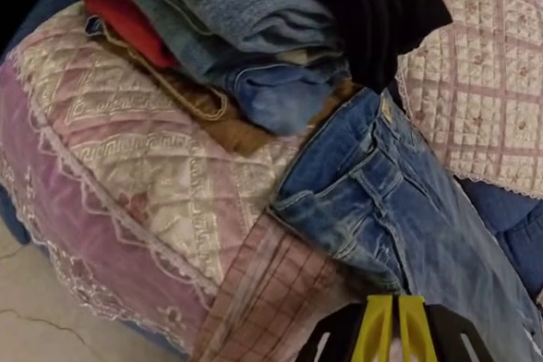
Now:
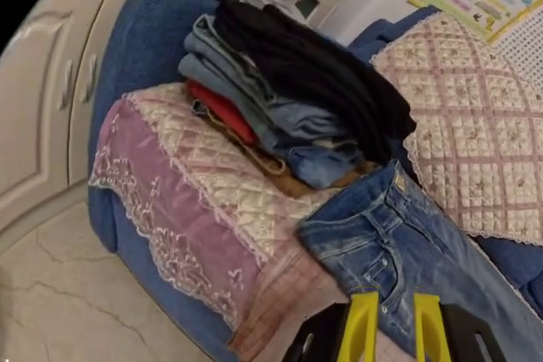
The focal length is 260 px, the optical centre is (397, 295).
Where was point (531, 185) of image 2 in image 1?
[532, 129]
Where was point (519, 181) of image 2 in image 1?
[521, 123]
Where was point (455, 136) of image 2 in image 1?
[457, 57]
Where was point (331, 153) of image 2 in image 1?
[304, 74]
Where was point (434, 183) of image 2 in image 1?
[422, 110]
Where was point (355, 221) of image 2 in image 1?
[342, 188]
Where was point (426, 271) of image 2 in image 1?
[429, 249]
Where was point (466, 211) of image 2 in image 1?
[457, 148]
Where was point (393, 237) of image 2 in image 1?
[392, 206]
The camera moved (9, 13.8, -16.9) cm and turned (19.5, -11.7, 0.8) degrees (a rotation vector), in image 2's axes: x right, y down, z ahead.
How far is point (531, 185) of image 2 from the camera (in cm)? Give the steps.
Same point in image 1: (532, 129)
Lens distortion: too large to triangulate
Depth ≈ 106.0 cm
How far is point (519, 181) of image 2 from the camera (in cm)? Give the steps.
Same point in image 1: (521, 123)
Lens distortion: too large to triangulate
Depth ≈ 104.9 cm
